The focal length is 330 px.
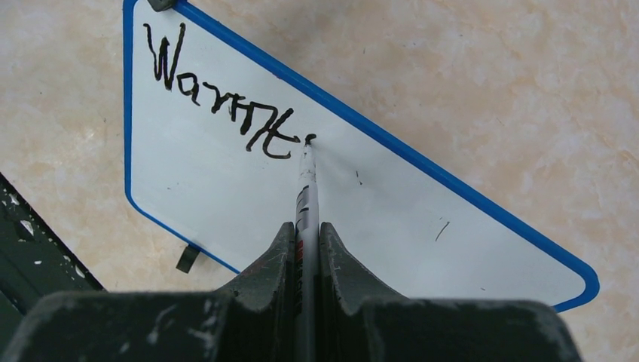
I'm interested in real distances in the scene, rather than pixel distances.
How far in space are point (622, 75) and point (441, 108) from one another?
224mm

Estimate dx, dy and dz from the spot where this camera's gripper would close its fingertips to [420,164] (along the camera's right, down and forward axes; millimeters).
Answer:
(56, -30, 19)

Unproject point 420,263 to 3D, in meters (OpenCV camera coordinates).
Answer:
(0.067, 0.053, 0.217)

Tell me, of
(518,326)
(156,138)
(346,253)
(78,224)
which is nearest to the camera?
(518,326)

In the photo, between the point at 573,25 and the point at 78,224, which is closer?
the point at 78,224

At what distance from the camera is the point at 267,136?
7.55 inches

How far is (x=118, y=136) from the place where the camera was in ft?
1.062

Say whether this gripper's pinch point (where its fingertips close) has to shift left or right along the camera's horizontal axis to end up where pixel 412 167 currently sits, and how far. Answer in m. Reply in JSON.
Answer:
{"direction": "right", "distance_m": 0.052}

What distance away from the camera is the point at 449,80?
355mm

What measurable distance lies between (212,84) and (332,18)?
216 mm

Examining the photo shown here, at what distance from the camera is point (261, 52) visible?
0.160m

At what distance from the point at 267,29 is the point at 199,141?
18.3 centimetres

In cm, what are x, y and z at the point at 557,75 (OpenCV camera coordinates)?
(27.1, -12.3, 36.6)

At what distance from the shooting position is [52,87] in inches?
12.54

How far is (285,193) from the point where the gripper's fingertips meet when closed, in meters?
0.073

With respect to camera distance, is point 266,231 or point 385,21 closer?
point 266,231

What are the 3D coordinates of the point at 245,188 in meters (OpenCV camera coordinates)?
(-0.053, 0.003, 0.230)

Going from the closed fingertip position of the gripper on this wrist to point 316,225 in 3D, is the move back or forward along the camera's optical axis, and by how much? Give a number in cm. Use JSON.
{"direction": "back", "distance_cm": 2.3}

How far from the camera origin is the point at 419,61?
1.155ft

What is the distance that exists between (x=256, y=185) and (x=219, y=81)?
7.5 centimetres

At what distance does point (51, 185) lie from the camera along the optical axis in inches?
12.50

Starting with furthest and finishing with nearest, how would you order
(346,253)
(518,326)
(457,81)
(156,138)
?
(457,81), (156,138), (346,253), (518,326)

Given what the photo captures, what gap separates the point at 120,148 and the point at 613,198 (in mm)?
544

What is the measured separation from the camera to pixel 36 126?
31.7 cm

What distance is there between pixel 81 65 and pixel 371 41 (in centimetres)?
29.7

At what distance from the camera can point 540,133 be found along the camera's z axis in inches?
14.33

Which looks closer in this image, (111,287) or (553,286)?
(553,286)
